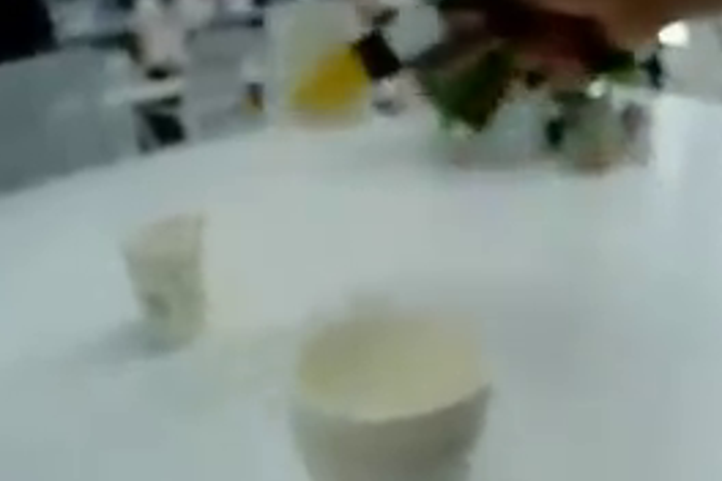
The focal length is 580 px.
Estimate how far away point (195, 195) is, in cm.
83.4
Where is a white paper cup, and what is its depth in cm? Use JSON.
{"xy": [162, 255], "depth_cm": 40.4}
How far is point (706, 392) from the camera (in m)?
0.313
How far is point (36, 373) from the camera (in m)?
0.406
